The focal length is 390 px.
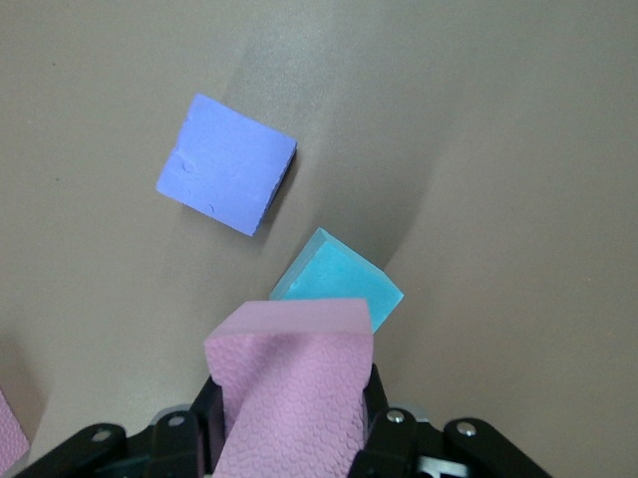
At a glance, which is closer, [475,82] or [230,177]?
[230,177]

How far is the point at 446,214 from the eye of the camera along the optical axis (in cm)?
28.1

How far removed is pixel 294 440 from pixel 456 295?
0.642 ft

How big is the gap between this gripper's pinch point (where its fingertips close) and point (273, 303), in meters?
0.04

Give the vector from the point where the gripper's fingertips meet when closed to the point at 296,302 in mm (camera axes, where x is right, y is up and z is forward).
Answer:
(-1, 31, 18)

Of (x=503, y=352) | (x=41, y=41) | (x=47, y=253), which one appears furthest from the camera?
(x=503, y=352)

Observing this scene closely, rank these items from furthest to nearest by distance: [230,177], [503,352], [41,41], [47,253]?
1. [503,352]
2. [47,253]
3. [41,41]
4. [230,177]

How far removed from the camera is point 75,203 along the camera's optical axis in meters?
0.26

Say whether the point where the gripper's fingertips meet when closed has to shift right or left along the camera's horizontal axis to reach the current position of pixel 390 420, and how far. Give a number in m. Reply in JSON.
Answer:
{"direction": "right", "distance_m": 0.031}

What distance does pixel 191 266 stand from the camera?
0.28 m

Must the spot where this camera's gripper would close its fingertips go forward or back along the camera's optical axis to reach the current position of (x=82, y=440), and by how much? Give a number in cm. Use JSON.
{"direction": "back", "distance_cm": 6.1}

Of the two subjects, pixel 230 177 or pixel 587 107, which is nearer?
pixel 230 177

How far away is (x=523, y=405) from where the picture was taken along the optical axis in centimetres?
31.2

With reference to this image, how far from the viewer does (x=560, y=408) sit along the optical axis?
31.4cm

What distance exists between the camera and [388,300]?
0.754 ft

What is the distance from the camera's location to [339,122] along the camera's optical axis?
265mm

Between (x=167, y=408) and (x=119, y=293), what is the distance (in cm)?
9.7

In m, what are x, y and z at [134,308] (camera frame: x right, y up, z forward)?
(-0.136, -0.049, 0.279)

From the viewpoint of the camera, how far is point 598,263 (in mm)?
294

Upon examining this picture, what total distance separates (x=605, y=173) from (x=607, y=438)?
22.2 centimetres

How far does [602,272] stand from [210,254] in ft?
0.98

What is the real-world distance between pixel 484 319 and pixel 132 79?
1.003 ft

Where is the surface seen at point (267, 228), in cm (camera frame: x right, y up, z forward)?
(-3.8, 0.9, 27.5)

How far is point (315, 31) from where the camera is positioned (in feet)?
0.83

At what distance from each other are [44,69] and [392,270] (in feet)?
0.89

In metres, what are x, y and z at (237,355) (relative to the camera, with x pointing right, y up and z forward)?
(-0.030, -0.041, 0.137)
